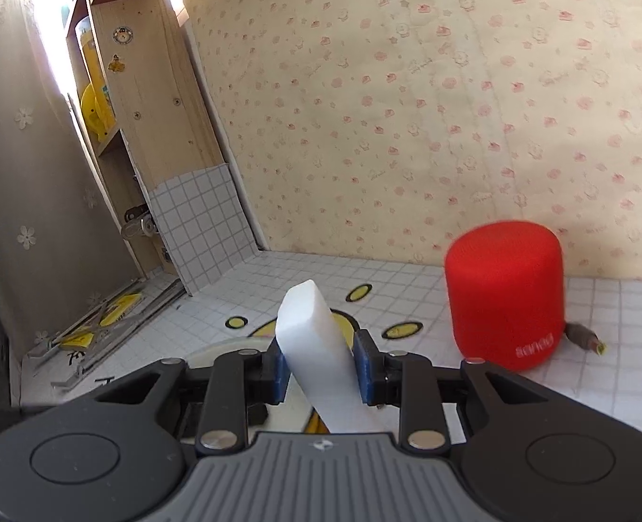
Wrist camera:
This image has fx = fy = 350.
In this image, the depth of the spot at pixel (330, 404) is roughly 0.116 m.
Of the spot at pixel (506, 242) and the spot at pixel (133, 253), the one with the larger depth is the spot at pixel (133, 253).
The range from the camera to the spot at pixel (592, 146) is 0.194 m.
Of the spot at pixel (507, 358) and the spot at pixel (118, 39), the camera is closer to the spot at pixel (507, 358).
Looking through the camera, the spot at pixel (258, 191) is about 0.493 m away.
